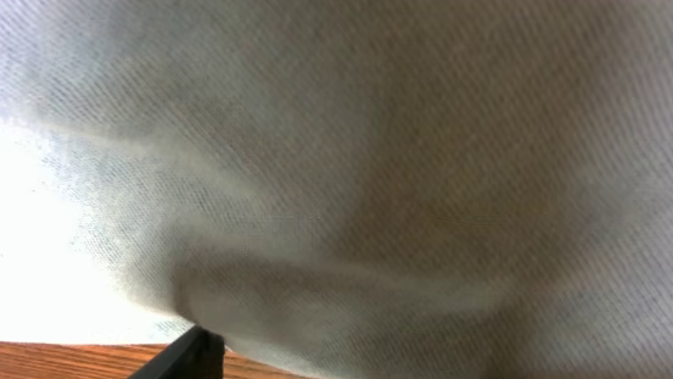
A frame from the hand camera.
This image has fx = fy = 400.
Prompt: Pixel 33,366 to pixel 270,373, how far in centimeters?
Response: Straight line: 9.7 cm.

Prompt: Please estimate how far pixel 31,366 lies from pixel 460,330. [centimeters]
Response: Around 15.8 cm, point to point.

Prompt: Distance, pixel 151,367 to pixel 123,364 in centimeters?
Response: About 7.9 cm apart.

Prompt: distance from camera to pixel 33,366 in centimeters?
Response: Depth: 14.0 cm.

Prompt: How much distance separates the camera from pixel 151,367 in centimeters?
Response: Depth: 6.7 cm.

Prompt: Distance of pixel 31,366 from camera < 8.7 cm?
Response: No.

